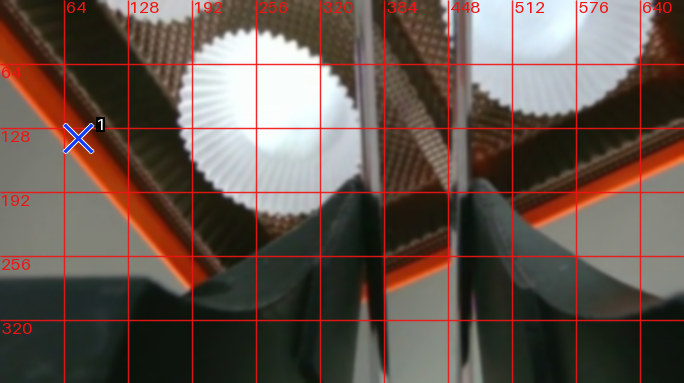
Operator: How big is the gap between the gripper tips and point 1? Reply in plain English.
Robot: Point 1 is 12.1 cm away.
